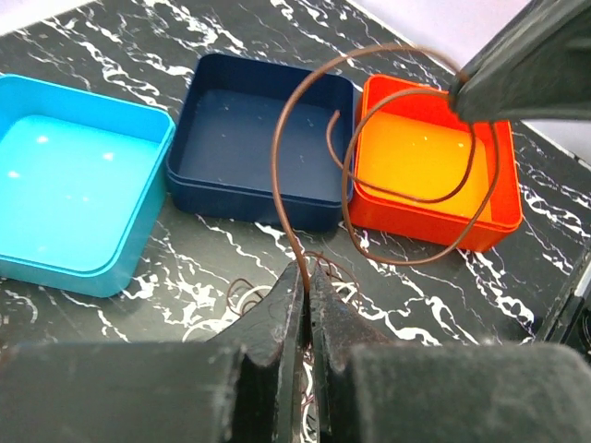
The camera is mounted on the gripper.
Along the camera's viewing axis, the spot at (15,315) is 0.351 m out.
Going straight from the spot at (326,108) to the spot at (15,315) covers 0.401 m.
The z-distance from the camera to the spot at (232,233) is 0.418 m.
A straight line from the spot at (575,167) to the spot at (232,233) would be 0.484 m long.
The estimated depth of the spot at (564,214) from the camera is 0.496 m.
In terms of distance to the camera, between the spot at (326,108) and the spot at (440,275) the larger belongs to the spot at (326,108).
Relative to the camera, the spot at (575,167) sits at a depth of 0.541 m.
The image puts the spot at (141,394) at a depth of 0.032 m.
